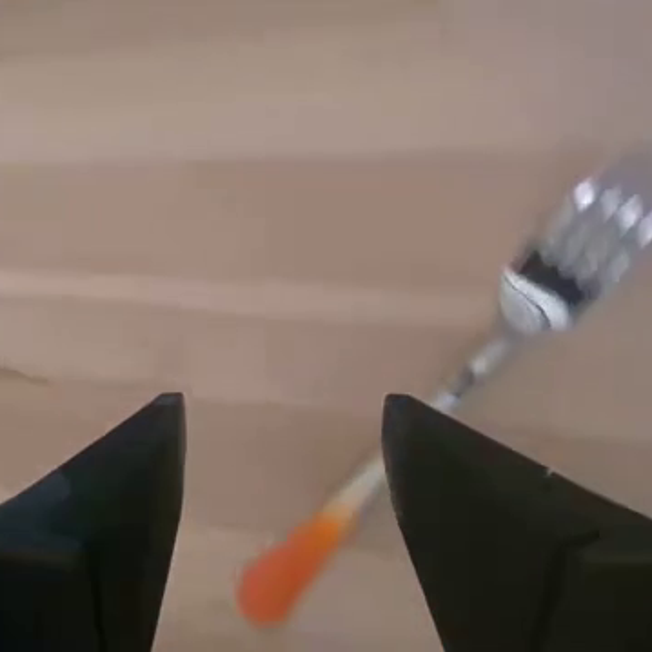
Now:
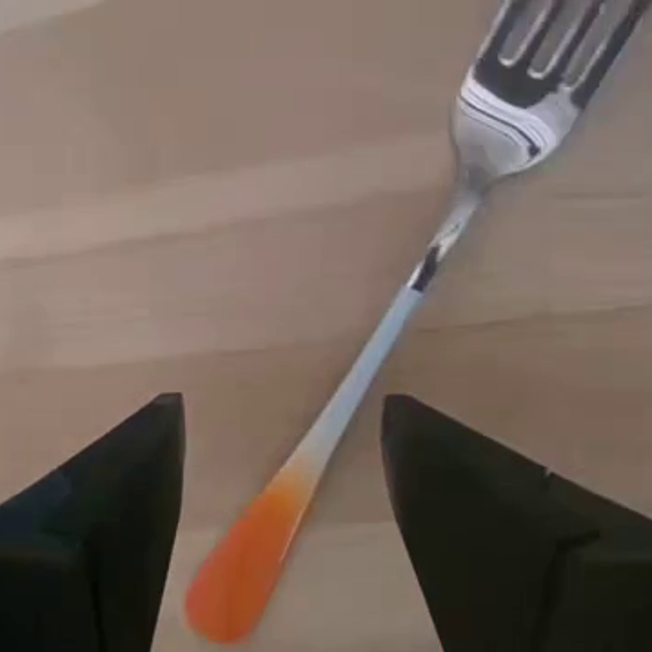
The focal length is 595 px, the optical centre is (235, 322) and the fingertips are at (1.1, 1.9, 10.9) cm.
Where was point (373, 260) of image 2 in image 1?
[425, 366]
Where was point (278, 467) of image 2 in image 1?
[326, 502]
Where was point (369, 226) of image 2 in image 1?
[427, 343]
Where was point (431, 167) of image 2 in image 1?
[476, 316]
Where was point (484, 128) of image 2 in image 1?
[515, 300]
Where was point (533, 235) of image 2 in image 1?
[542, 377]
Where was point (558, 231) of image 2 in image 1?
[560, 379]
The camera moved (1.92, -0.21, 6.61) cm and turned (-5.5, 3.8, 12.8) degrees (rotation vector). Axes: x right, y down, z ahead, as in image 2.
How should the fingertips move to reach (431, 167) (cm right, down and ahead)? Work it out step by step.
Match in image 1: (476, 316)
Lens distortion: small
Without the rotation = (476, 316) rotated by (5.5, -3.8, -12.8) degrees = (420, 212)
Parallax in y = 212 - 167 = 45 px
Pixels from centre = 212 - 322 = -110 px
Depth = (focal length × move down - pixels from centre × move ahead) / parallax = (595 × (-0.21) - (-110) × 6.61) / 45 = (-124.95 - (-727.1)) / 45 = 602.15 / 45 = 13.4 cm
Right of the camera = (x - centre x) × depth / focal length = (431 - 235) × 13.4 / 595 = 4.4 cm
Down from the camera = (y - centre y) × depth / focal length = (167 - 322) × 13.4 / 595 = -3.5 cm
From the fingertips = (right, down, depth) - fingertips = (4.4, -3.5, 13.4) - (1.1, 1.9, 10.9) = (3.3, -5.4, 2.5) cm
Between the fingers? no
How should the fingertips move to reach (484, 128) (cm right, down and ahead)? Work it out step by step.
Match in image 1: (515, 300)
Lens distortion: small
Without the rotation = (515, 300) rotated by (5.5, -3.8, -12.8) degrees = (454, 188)
Parallax in y = 188 - 128 = 60 px
Pixels from centre = 188 - 322 = -134 px
Depth = (focal length × move down - pixels from centre × move ahead) / parallax = (595 × (-0.21) - (-134) × 6.61) / 60 = (-124.95 - (-885.74)) / 60 = 760.79 / 60 = 12.7 cm
Right of the camera = (x - centre x) × depth / focal length = (484 - 235) × 12.7 / 595 = 5.3 cm
Down from the camera = (y - centre y) × depth / focal length = (128 - 322) × 12.7 / 595 = -4.1 cm
From the fingertips = (right, down, depth) - fingertips = (5.3, -4.1, 12.7) - (1.1, 1.9, 10.9) = (4.2, -6.0, 1.8) cm
Between the fingers? no
